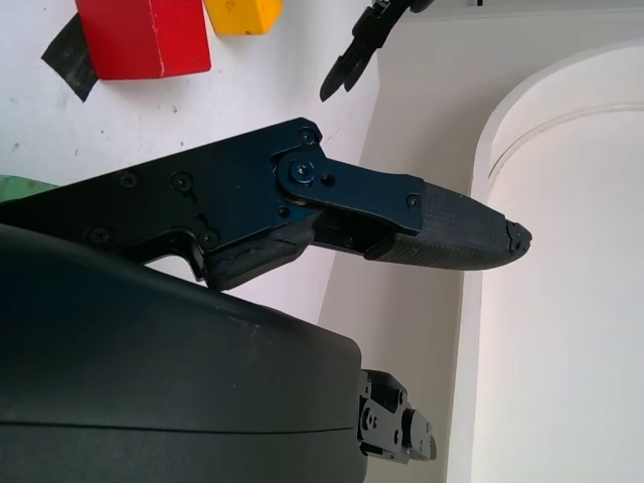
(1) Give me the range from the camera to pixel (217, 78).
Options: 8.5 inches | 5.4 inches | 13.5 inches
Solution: 13.5 inches
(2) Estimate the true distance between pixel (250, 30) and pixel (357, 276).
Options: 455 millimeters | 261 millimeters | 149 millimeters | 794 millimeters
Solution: 455 millimeters
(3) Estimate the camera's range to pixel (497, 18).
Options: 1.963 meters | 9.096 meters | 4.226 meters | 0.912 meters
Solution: 0.912 meters
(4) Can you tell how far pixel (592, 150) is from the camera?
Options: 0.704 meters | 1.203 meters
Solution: 0.704 meters
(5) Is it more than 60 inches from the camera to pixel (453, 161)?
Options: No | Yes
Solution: No
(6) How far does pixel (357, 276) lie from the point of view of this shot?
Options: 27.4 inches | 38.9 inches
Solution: 27.4 inches
